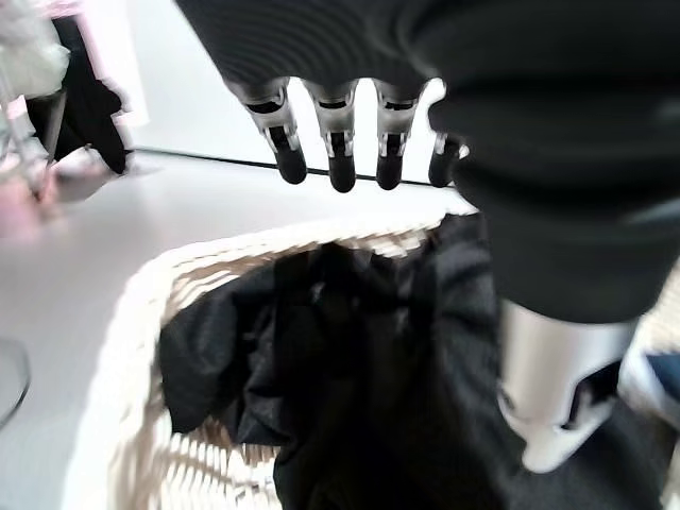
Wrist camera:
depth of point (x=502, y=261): 2.8 in
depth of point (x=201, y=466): 8.2 in
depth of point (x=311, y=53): 2.9 in
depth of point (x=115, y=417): 7.6 in
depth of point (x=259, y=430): 8.4 in
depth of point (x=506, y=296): 3.0 in
